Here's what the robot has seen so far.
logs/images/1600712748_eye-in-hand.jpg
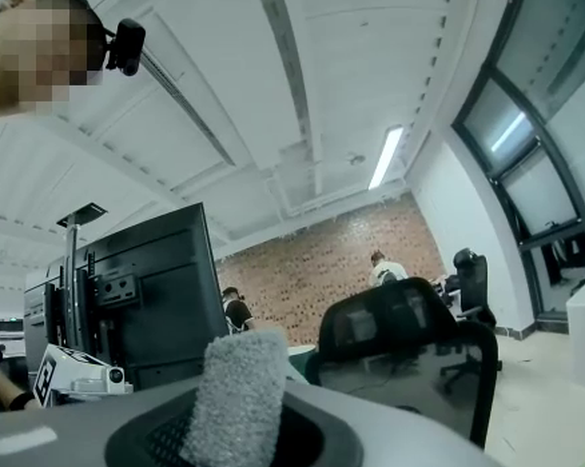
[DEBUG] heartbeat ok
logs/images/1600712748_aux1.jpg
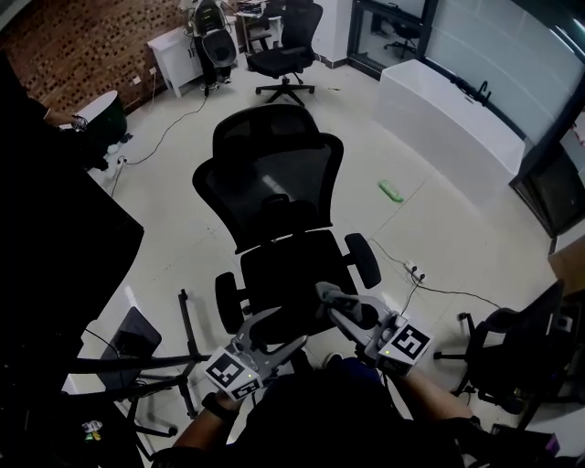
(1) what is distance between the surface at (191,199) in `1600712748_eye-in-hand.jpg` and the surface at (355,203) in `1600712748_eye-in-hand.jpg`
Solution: The Euclidean distance from the surface at (191,199) in `1600712748_eye-in-hand.jpg` to the surface at (355,203) in `1600712748_eye-in-hand.jpg` measures 275 cm.
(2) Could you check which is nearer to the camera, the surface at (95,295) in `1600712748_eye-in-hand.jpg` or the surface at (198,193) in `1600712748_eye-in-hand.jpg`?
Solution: In the comparison between the surface at (95,295) in `1600712748_eye-in-hand.jpg` and the surface at (198,193) in `1600712748_eye-in-hand.jpg`, the closer to the camera is the surface at (95,295) in `1600712748_eye-in-hand.jpg`.
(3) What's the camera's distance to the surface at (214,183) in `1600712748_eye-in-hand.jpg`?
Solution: From the look of it, the surface at (214,183) in `1600712748_eye-in-hand.jpg` is 245 cm from the camera.
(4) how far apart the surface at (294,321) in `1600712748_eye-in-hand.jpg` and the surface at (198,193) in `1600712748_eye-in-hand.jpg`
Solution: The surface at (294,321) in `1600712748_eye-in-hand.jpg` and the surface at (198,193) in `1600712748_eye-in-hand.jpg` are 253 cm apart.
